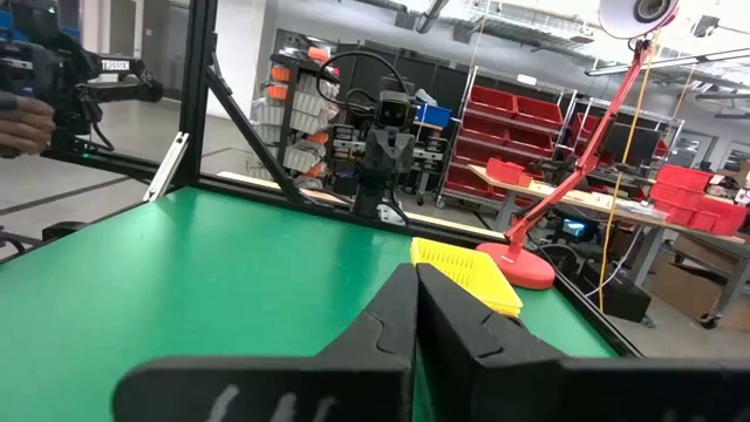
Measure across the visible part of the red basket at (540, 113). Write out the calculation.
Actual size ≈ 42.5 cm
Opposite edges: (518, 108), (562, 118)
Size in pixels = sqrt((562 - 518)^2 + (118 - 108)^2) = 45 px
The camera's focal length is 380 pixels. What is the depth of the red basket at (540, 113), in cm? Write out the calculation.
Depth = focal length * actual size / size in pixels = 380 * 42.5 / 45 = 358.9 cm
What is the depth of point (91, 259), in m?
0.42
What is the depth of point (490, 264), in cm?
48.8
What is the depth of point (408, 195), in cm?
402.1
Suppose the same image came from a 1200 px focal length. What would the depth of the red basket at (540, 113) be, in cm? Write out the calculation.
Depth = focal length * actual size / size in pixels = 1200 * 42.5 / 45 = 1133.3 cm
